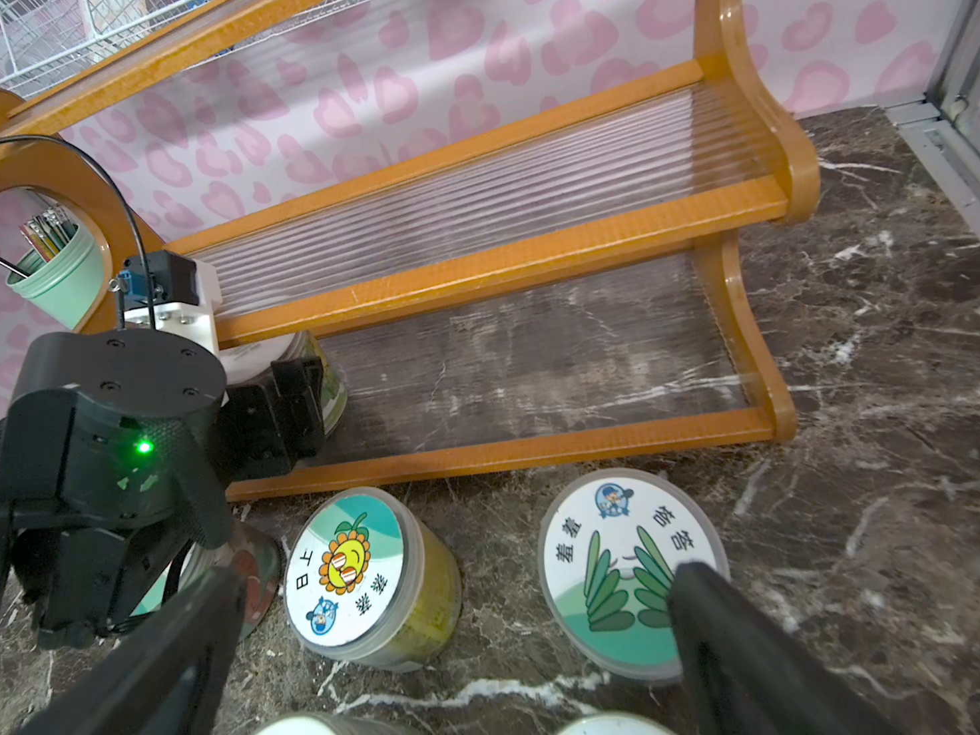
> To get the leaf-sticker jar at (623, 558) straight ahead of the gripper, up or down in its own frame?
Down.
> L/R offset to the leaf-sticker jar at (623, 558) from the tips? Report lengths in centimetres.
Right 8.1 cm.
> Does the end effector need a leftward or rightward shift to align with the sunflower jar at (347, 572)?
Left.
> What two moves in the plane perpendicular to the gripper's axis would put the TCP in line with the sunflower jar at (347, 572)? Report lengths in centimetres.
Left 6.0 cm and down 13.9 cm.
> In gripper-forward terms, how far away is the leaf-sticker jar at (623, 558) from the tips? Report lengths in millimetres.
Approx. 85 mm.
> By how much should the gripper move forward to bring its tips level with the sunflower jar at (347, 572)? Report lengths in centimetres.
Approx. 11.0 cm.
